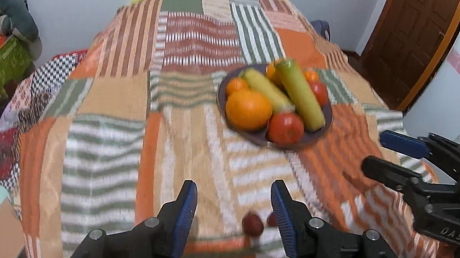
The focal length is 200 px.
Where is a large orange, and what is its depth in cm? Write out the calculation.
Location: (247, 110)
Endpoints: (226, 104), (271, 115)
Apparent size = √((271 − 226)² + (115 − 104)²) = 46 px
True size ≈ 6.1 cm
Depth = focal length × true size / apparent size = 200 × 6.1 / 46 = 26.5 cm
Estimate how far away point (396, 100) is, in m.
1.492
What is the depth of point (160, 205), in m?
0.196
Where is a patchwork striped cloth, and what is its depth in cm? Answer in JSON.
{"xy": [134, 123], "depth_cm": 26.5}
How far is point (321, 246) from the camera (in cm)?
6.1
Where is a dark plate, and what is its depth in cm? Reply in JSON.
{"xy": [258, 137], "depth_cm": 26.2}
